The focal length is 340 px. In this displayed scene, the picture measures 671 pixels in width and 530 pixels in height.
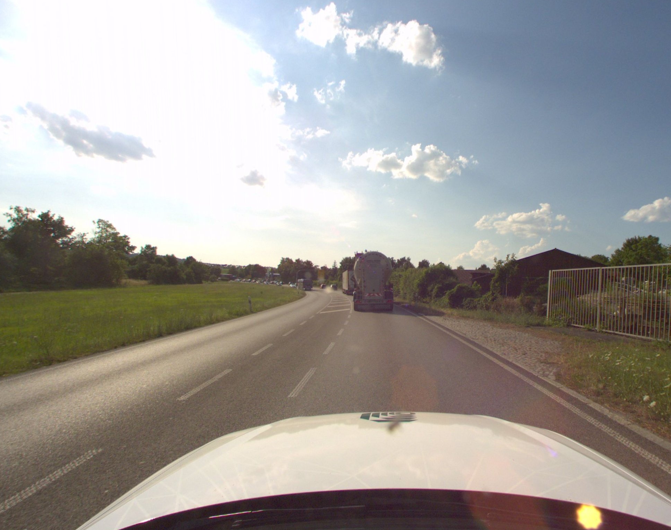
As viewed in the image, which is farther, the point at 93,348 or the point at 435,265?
the point at 435,265

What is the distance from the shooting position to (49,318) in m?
21.5

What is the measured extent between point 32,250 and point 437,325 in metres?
73.1

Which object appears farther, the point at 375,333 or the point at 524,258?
the point at 524,258

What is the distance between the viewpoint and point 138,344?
419 inches

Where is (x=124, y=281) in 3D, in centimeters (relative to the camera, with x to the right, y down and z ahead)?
(-4627, 393, 8357)

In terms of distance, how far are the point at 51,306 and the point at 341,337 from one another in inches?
1285

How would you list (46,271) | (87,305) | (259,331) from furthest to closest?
1. (46,271)
2. (87,305)
3. (259,331)

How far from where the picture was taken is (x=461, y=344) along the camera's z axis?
8.39m

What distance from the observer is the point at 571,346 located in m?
8.11

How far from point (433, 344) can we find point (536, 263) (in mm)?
43484

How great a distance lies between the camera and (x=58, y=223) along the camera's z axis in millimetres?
68412

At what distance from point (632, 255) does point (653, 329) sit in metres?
66.5

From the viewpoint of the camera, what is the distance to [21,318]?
2213cm

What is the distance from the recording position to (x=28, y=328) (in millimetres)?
16587

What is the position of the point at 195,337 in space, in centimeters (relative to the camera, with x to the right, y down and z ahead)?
(-435, 232, 1145)

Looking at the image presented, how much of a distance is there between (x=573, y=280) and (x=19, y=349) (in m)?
20.5

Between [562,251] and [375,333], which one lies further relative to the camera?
[562,251]

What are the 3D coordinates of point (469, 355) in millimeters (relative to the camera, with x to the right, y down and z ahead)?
(2901, 1915, 6796)

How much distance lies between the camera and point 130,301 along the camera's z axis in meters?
38.9

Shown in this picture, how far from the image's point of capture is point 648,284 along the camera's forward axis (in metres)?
9.50

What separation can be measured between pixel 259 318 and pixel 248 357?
34.4 feet

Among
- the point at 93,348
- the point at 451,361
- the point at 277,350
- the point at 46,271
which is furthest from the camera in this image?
the point at 46,271
